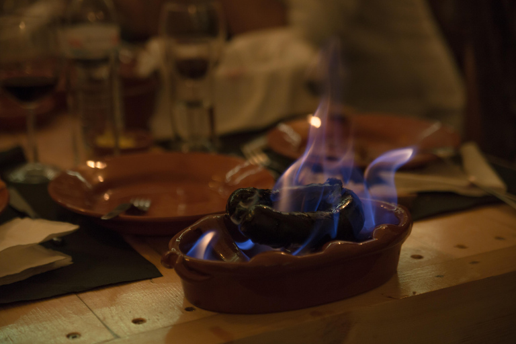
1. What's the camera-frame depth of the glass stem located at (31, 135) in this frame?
Around 106.8 centimeters.
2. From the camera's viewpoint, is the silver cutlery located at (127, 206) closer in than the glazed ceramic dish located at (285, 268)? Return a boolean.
false
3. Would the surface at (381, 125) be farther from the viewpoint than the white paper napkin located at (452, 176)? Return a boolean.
true
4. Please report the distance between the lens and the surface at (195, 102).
122.2 centimeters from the camera.
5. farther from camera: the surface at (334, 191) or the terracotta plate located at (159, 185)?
The more distant is the terracotta plate located at (159, 185).
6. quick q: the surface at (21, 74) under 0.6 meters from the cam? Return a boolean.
false
